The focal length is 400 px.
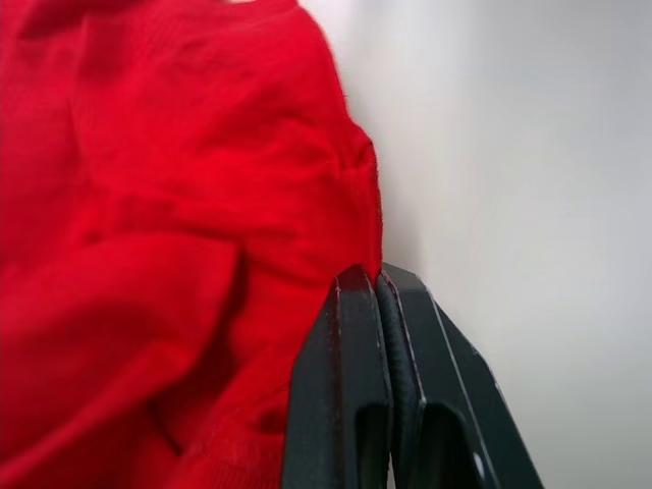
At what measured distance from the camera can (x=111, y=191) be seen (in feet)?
0.446

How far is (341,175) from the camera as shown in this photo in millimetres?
109

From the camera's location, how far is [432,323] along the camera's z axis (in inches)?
2.64

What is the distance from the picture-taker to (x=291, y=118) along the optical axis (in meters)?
0.121

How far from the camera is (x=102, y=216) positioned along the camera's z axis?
0.134 meters

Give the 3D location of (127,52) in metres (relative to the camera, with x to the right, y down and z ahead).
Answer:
(-0.078, -0.075, 0.155)

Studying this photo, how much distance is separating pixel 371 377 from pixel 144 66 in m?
0.147

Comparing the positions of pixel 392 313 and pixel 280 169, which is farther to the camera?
pixel 280 169

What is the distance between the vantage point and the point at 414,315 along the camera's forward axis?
0.223 ft

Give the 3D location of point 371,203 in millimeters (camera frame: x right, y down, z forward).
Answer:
(11, -10, 103)

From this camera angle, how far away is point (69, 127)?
0.156 meters

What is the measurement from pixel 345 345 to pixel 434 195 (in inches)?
2.58

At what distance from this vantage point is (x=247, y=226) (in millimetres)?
117

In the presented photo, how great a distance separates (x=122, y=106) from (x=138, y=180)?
0.036m

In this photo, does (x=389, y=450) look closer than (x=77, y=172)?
Yes

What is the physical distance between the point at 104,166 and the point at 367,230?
0.332ft

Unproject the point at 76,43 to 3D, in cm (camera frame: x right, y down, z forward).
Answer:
(-10.3, -8.2, 16.2)

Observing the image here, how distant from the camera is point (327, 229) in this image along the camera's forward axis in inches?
4.27

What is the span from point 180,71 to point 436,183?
9.9cm

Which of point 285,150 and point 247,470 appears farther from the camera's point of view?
point 285,150
